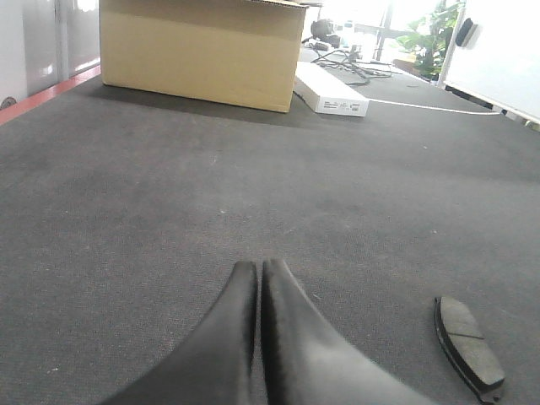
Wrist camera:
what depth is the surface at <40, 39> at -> roughly 91.9cm
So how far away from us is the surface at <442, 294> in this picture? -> roughly 42.0cm
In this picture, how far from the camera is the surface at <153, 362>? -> roughly 29.7cm
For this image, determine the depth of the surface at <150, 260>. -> roughly 40.2cm
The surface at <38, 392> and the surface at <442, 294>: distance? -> roughly 36.0cm
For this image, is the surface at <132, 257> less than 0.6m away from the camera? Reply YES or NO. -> YES
